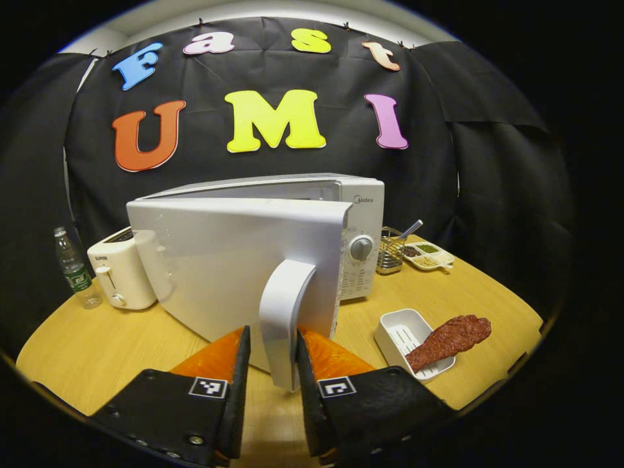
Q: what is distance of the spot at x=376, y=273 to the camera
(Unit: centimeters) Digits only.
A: 48.2
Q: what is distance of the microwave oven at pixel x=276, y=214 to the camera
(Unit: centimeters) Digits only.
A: 11.4
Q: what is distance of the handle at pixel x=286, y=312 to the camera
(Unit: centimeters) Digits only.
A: 10.3
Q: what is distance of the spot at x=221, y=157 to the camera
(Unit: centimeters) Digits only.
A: 59.5
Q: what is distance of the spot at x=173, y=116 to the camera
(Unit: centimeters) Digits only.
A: 48.8
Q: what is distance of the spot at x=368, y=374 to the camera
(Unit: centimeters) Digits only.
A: 7.1
